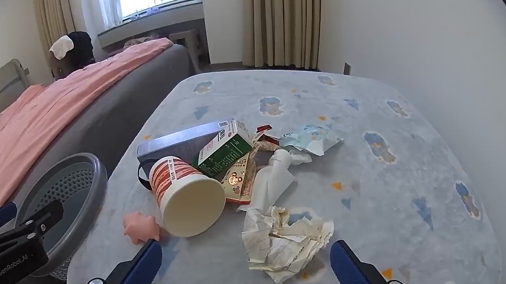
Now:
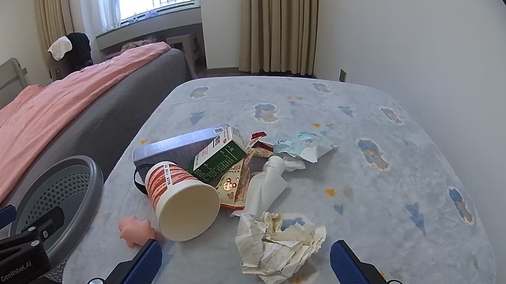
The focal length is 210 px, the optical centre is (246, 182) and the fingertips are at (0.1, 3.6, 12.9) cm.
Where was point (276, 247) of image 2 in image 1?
[284, 242]
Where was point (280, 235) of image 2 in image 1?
[287, 230]
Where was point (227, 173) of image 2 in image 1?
[233, 167]
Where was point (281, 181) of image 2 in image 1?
[287, 175]
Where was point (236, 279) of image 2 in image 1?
[242, 275]
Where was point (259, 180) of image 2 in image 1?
[265, 174]
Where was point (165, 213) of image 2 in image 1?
[170, 208]
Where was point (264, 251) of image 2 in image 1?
[271, 246]
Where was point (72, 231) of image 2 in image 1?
[76, 228]
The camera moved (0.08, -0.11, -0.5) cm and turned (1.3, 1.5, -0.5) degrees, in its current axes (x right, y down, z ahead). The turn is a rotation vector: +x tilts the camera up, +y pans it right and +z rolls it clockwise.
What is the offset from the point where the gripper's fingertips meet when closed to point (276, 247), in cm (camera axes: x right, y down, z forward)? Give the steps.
Same point in image 1: (284, 242)
Lens distortion: small
Corrected for the turn = (284, 242) rotated by (-1.3, -1.5, 0.5) degrees = (278, 247)
Disparity in x = 278 - 276 = 2 px, too small to triangulate
Estimated depth ~ 18.2 cm
Right of the camera ~ 2.7 cm
Down from the camera ~ 5.8 cm
Offset = (right, down, depth) - fingertips = (2.7, 5.8, 18.2) - (0.1, 3.6, 12.9) = (2.6, 2.2, 5.3) cm
Between the fingers? no
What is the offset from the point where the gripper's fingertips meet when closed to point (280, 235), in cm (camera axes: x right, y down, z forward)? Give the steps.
Same point in image 1: (287, 230)
Lens distortion: small
Corrected for the turn = (287, 230) rotated by (-1.3, -1.5, 0.5) degrees = (281, 235)
Disparity in x = 281 - 280 = 1 px, too small to triangulate
Estimated depth ~ 19.8 cm
Right of the camera = (x - centre x) * depth / focal length = (280 - 246) * 19.8 / 210 = 3.2 cm
Down from the camera = (y - centre y) * depth / focal length = (235 - 182) * 19.8 / 210 = 5.0 cm
Offset = (right, down, depth) - fingertips = (3.2, 5.0, 19.8) - (0.1, 3.6, 12.9) = (3.1, 1.4, 6.9) cm
Between the fingers? no
